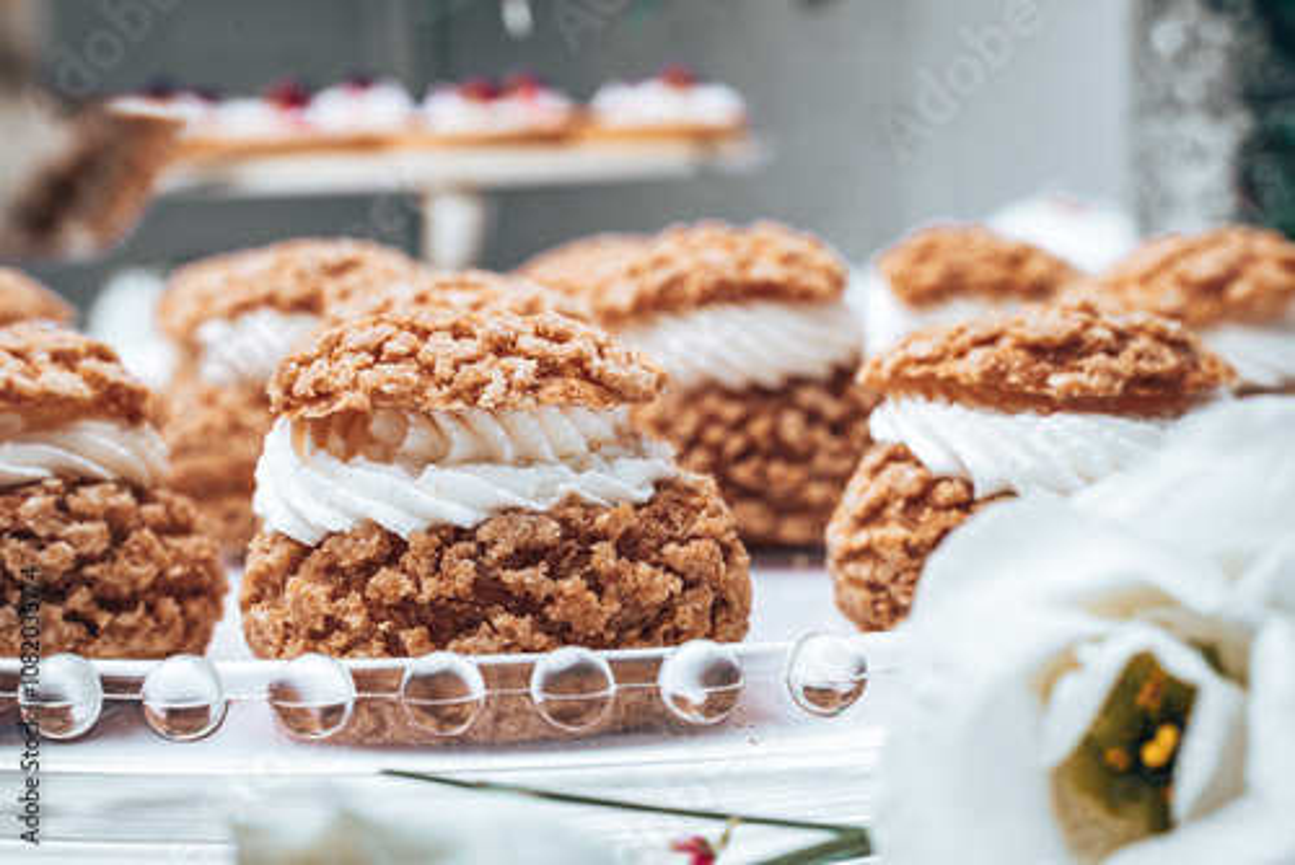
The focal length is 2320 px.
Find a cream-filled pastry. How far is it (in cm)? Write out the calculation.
Position in the image: (1003, 431)
Opposite edges: (827, 539), (1184, 327)
Span in pixels = sqrt((1184 - 827)^2 + (539 - 327)^2) = 415 px
True span: about 5.9 cm
Depth = focal length * true span / span in pixels = 2320 * 5.9 / 415 = 33.0 cm
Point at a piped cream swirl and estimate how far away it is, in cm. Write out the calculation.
Position in the image: (446, 470)
Opposite edges: (260, 480), (669, 449)
Span in pixels = sqrt((669 - 260)^2 + (480 - 449)^2) = 410 px
True span: about 5.3 cm
Depth = focal length * true span / span in pixels = 2320 * 5.3 / 410 = 30.0 cm
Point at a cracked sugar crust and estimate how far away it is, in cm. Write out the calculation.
Position in the image: (511, 581)
Opposite edges: (242, 602), (744, 560)
Span in pixels = sqrt((744 - 242)^2 + (602 - 560)^2) = 504 px
True span: about 6.4 cm
Depth = focal length * true span / span in pixels = 2320 * 6.4 / 504 = 29.5 cm
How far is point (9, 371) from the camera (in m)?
0.308
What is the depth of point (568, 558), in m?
0.294
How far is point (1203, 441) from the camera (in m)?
0.202
